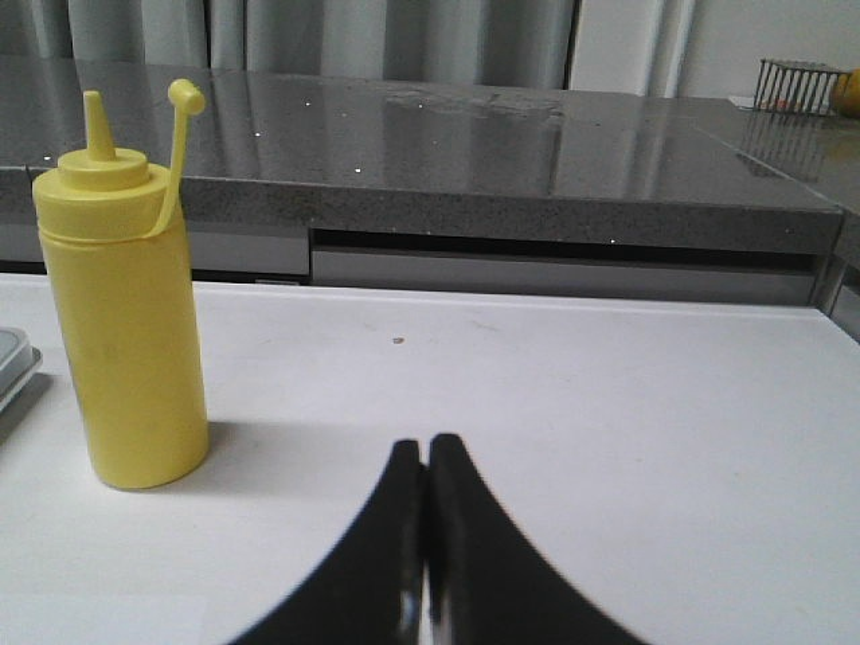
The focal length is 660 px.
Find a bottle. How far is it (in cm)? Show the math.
Pixel: (128, 324)
Edge pixels: (118, 146), (123, 489)
Span in pixels = sqrt((123 - 118)^2 + (489 - 146)^2) = 343 px
Actual span ≈ 17.8 cm
Distance = focal length * actual span / span in pixels = 660 * 17.8 / 343 = 34.3 cm
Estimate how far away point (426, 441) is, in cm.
40.5
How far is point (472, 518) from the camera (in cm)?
8.5
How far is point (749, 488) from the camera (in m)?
0.387
